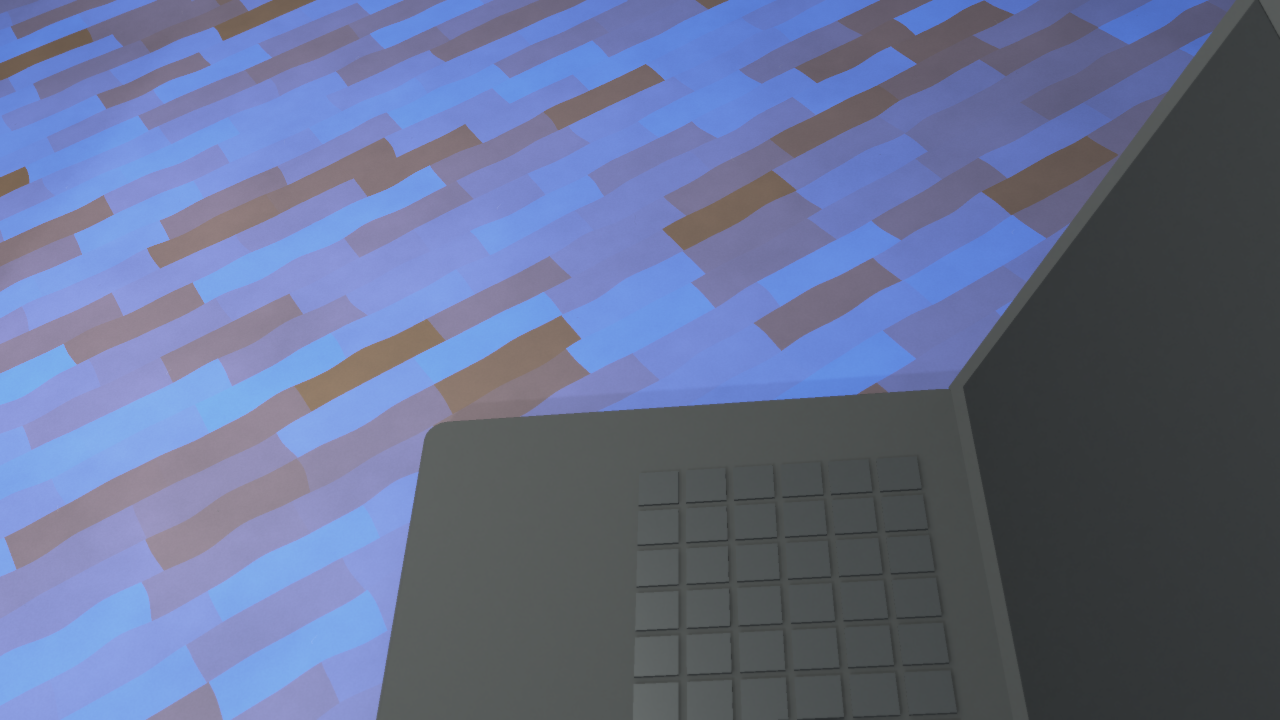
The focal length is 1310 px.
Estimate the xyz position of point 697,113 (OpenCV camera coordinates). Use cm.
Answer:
(3.1, -13.4, 71.1)

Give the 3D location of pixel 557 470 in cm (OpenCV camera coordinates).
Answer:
(-3.4, 4.5, 53.8)

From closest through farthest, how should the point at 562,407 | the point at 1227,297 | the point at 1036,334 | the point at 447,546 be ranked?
the point at 1227,297, the point at 1036,334, the point at 447,546, the point at 562,407

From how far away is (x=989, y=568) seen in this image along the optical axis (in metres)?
0.478

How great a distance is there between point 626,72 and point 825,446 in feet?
1.002

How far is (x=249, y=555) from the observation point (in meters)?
0.543

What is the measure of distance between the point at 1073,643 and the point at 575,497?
201mm

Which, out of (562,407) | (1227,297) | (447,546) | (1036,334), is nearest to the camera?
(1227,297)

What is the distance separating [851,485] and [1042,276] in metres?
0.108

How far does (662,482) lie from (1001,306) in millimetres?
180

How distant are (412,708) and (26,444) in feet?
0.839

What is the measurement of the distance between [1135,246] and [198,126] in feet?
1.787

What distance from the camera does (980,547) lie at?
1.600 ft

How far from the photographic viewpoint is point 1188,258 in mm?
402

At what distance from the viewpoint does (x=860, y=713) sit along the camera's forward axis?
0.447m

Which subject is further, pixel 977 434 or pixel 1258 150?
pixel 977 434

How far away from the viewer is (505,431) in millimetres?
556

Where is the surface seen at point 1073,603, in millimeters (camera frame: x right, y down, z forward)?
(139, 78, 420)

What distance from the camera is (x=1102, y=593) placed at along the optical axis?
0.406 metres

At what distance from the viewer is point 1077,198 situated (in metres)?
0.627

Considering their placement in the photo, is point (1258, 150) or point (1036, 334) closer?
point (1258, 150)

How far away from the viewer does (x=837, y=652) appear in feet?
1.523

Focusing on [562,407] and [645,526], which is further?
[562,407]
